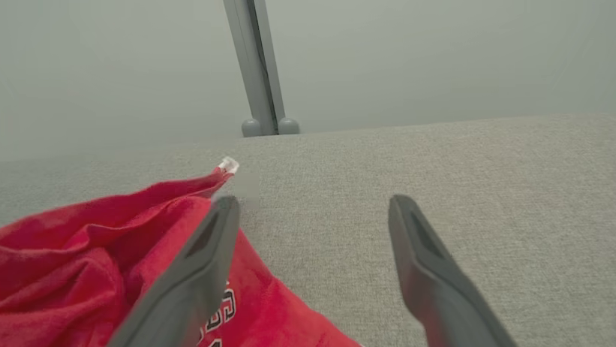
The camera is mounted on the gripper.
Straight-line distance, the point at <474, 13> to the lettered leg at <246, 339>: 59.3 cm.
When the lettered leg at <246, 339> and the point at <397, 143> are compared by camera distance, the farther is the point at <397, 143>.
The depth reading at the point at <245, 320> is 17.6 cm.
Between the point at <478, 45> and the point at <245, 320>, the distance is 59.4 cm.
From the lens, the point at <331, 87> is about 66.7 cm away.
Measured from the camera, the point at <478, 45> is 60.2 cm away.
